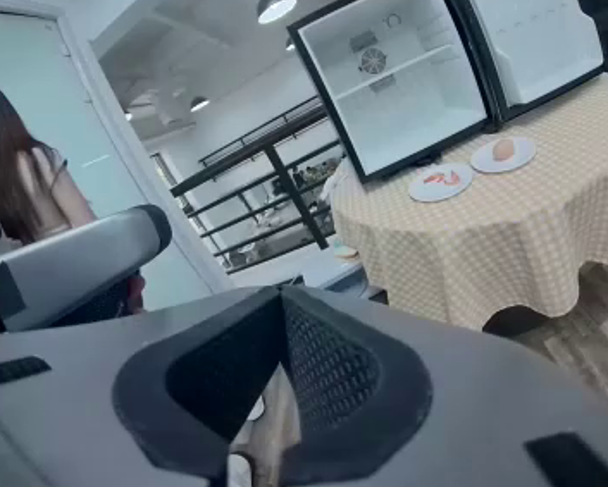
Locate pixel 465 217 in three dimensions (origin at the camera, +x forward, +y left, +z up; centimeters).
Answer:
(46.0, -30.6, 3.4)

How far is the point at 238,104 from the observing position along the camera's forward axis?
371.0 cm

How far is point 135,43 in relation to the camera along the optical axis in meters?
2.434

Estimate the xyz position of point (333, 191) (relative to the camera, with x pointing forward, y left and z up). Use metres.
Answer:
(0.866, -0.100, 0.170)

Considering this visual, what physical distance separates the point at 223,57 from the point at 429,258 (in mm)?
4345

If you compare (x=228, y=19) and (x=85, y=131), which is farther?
(x=228, y=19)

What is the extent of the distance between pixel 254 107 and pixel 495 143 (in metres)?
3.944

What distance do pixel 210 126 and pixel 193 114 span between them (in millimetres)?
391

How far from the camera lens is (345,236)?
797mm

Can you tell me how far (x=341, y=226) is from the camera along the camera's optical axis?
30.94 inches

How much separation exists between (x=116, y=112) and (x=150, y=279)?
1.064 m

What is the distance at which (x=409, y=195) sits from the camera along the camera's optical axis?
0.619 meters

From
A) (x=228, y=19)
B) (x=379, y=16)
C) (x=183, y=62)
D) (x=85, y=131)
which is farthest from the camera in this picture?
(x=183, y=62)

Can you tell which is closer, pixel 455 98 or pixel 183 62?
pixel 455 98

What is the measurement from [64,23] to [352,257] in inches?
90.55

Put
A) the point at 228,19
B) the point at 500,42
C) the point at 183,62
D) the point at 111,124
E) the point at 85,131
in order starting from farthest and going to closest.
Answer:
the point at 183,62, the point at 228,19, the point at 111,124, the point at 85,131, the point at 500,42

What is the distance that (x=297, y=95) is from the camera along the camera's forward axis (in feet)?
11.846

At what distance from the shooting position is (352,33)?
64.0cm

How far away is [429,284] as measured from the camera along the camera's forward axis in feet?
1.839

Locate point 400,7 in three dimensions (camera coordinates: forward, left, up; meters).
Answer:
(0.577, -0.333, 0.711)

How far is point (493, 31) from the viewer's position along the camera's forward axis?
0.414 meters

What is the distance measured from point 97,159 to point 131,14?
101.9 centimetres

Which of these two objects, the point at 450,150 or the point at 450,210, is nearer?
the point at 450,210
